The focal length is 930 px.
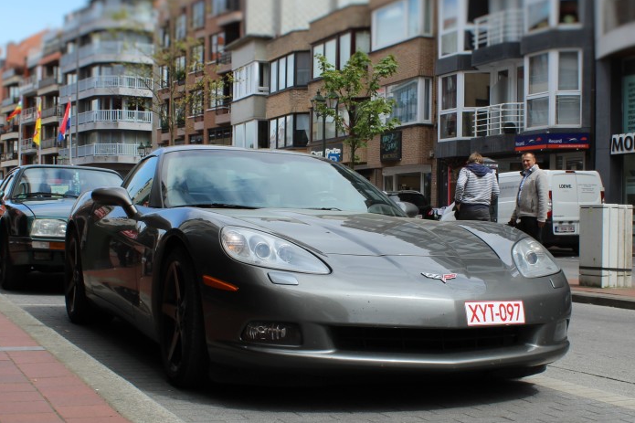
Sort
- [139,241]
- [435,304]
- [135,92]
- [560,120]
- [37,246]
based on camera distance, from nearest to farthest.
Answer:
[435,304] < [139,241] < [37,246] < [135,92] < [560,120]

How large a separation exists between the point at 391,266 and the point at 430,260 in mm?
228

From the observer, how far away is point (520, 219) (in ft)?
43.7

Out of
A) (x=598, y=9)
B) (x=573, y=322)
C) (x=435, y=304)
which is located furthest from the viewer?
(x=573, y=322)

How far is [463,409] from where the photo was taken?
4440 mm

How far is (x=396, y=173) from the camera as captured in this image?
42031 mm

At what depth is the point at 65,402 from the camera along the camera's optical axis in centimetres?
419

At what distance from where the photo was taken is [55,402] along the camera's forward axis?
4177 millimetres

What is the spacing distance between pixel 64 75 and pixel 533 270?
511cm

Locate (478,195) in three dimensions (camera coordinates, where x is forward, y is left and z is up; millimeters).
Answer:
(13007, -2269, 231)

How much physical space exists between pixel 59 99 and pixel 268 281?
3566mm

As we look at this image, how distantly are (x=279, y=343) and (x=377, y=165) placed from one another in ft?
125

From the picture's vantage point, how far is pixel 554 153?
31794 mm

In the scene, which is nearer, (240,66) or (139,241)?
(139,241)

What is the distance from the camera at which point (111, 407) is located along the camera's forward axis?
415cm

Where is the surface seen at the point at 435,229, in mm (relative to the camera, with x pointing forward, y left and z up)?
(5129, -656, -102)

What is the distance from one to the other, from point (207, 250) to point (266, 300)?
51 cm

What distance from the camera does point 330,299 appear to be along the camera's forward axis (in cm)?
422

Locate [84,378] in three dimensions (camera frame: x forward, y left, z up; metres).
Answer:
(4.85, 1.21, -0.87)

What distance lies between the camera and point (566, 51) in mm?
31306

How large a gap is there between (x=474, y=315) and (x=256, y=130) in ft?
164

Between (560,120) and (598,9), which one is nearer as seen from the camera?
(598,9)
